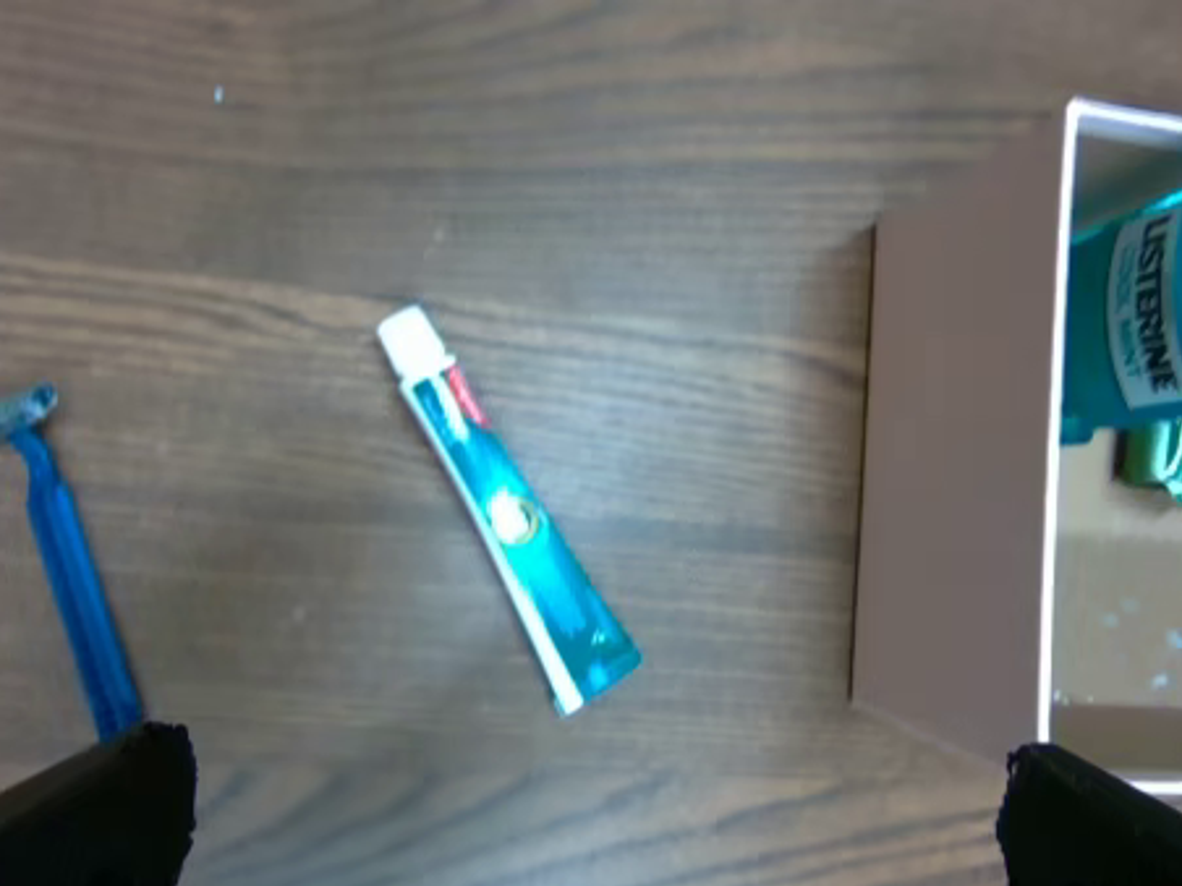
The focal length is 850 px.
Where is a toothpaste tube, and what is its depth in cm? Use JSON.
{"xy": [581, 644], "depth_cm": 28.8}
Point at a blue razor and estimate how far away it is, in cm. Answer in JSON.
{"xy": [6, 422], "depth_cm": 25.7}
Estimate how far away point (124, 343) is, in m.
0.274
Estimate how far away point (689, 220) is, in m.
0.314
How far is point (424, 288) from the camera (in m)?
0.294
